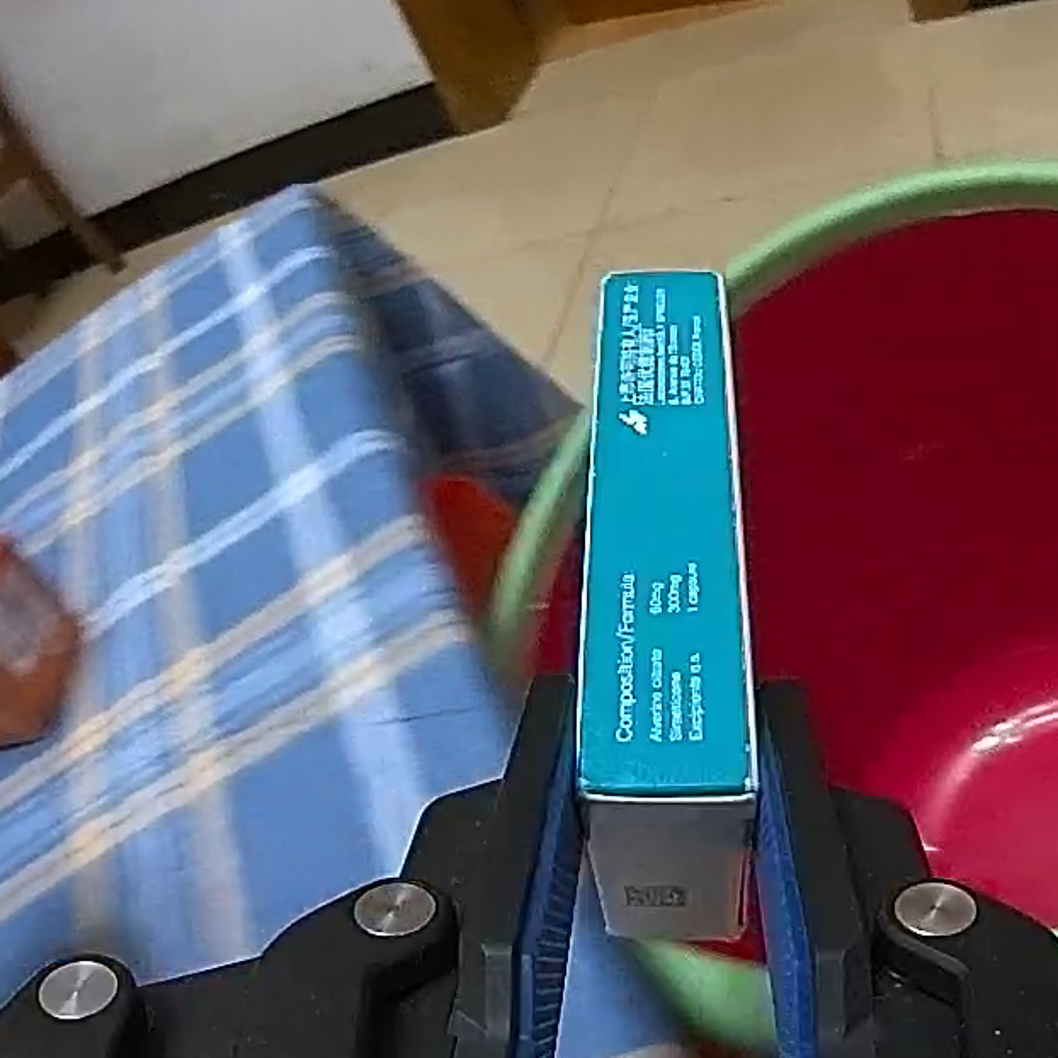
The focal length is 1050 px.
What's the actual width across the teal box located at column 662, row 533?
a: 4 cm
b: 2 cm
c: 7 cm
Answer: b
